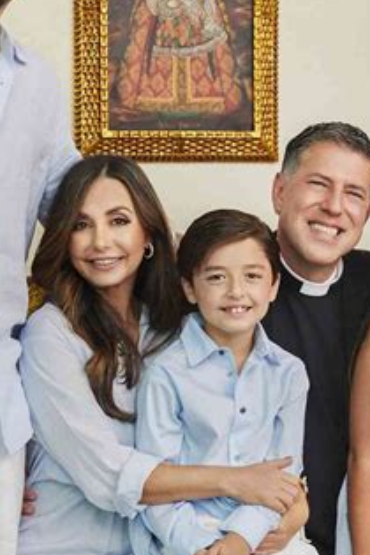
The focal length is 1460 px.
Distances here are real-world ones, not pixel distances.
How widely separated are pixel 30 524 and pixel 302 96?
7.55ft

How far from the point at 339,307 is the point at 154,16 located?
165cm

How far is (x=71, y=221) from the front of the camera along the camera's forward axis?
95.4 inches

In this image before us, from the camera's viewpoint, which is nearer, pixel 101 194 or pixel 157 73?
pixel 101 194

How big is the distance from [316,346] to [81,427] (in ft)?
1.99

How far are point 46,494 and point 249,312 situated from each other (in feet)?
1.50

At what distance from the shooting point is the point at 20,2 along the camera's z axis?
13.5 feet

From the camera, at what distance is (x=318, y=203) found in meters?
2.76

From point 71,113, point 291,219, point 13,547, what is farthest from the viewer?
point 71,113

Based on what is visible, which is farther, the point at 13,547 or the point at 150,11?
the point at 150,11

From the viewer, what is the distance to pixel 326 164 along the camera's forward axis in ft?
9.06

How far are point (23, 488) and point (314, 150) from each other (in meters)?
0.86

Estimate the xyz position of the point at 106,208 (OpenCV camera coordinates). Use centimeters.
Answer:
(-13, -11, 242)

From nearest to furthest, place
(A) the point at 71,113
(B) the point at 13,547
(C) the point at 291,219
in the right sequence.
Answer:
(B) the point at 13,547, (C) the point at 291,219, (A) the point at 71,113

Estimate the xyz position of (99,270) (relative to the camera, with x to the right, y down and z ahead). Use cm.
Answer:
(-14, -1, 243)

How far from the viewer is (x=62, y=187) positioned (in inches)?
96.7

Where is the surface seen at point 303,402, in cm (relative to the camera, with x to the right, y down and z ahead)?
(21, 22, 259)

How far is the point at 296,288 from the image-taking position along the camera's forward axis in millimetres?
2825

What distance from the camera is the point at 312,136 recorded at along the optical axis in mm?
2814

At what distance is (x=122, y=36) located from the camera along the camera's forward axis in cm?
420

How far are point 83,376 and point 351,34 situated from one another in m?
2.35

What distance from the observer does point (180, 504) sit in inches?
93.6
